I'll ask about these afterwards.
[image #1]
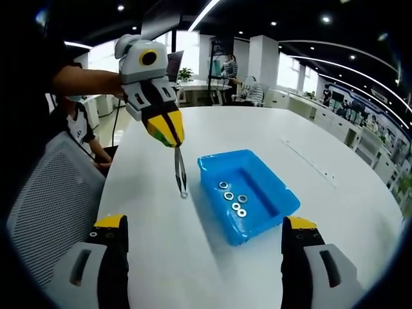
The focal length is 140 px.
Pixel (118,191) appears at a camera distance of 23.3 cm.
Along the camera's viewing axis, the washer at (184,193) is 24.9 cm out.
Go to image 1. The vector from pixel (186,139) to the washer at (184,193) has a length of 21.7 cm.
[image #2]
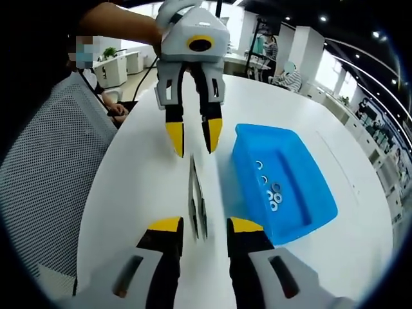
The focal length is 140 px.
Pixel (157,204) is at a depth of 15.0 cm.
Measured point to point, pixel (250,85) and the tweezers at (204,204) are 57.7 cm apart.
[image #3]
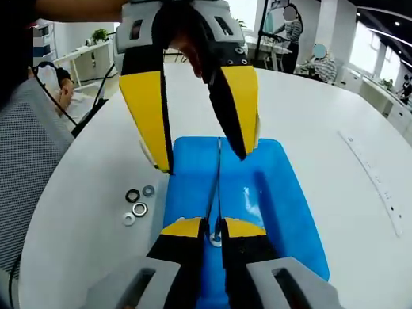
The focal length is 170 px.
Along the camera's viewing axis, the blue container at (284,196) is 15.7 cm out.
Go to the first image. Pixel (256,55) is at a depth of 308.6 cm.
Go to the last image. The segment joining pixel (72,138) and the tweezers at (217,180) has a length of 28.4 cm.
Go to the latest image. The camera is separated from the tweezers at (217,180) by 20.0 cm.
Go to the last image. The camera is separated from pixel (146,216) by 16.6 cm.
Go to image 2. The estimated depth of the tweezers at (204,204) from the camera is 15.8 cm.
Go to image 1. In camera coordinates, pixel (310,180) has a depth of 28.3 cm.
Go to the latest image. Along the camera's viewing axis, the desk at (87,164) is 20.9 cm out.
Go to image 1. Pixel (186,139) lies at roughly 42.5 cm from the camera.
